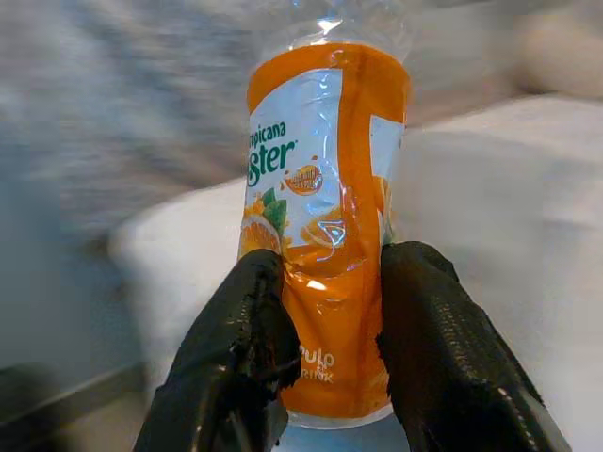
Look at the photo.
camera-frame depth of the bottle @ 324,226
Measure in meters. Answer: 0.096 meters or so.
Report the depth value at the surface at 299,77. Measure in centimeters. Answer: Depth: 10.5 centimeters.
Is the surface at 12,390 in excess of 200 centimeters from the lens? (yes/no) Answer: No
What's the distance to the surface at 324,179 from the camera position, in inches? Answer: Roughly 3.9 inches.
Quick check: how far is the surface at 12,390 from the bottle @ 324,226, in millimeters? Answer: approx 1025 millimeters
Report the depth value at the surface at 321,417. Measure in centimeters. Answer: 9.2 centimeters from the camera.
